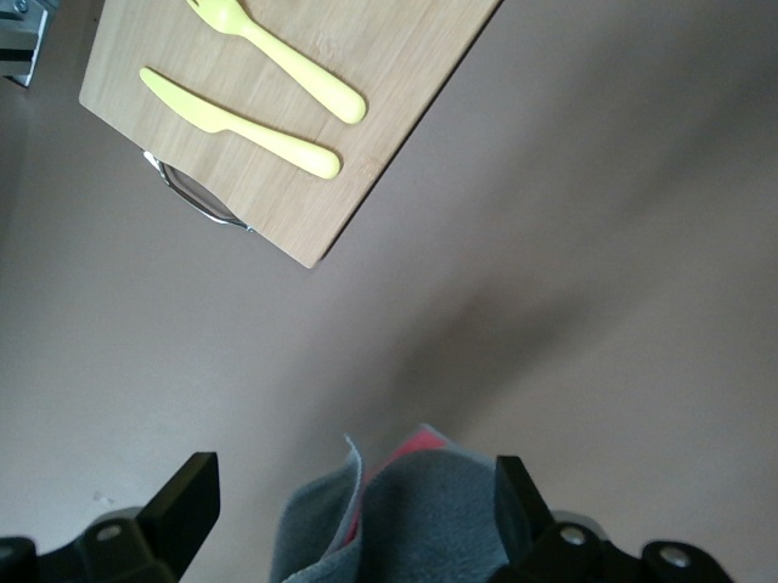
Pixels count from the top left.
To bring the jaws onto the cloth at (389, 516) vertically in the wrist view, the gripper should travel 2.9 centimeters down.
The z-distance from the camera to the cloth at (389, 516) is 18.2 centimeters.
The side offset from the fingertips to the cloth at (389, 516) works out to 1.0 centimeters right.
